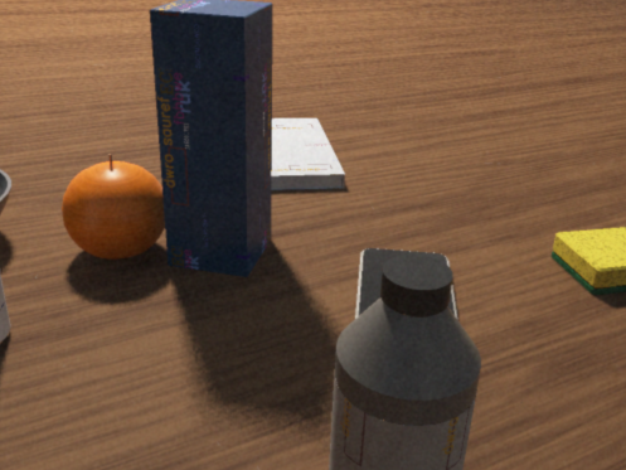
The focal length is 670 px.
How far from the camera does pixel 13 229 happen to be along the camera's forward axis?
0.604 meters

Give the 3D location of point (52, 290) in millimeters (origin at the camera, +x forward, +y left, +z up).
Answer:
(518, 200, -42)

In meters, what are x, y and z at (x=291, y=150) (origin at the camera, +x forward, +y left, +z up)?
(0.763, 0.024, 0.096)

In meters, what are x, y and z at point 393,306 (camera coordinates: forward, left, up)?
(0.282, -0.034, -0.030)

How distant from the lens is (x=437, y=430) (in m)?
0.286

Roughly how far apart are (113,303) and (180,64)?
0.183m

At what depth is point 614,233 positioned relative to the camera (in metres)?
0.581

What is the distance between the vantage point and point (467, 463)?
37.5 centimetres

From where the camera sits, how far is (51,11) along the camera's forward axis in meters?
1.591

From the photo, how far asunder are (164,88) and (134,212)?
10.1cm

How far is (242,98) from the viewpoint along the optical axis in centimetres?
47.6

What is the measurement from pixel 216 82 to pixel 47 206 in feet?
0.882

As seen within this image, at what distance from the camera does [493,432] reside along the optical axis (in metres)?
0.396

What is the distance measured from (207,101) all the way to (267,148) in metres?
0.082

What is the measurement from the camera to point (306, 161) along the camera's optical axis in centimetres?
73.3

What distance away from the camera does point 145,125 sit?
0.875 m
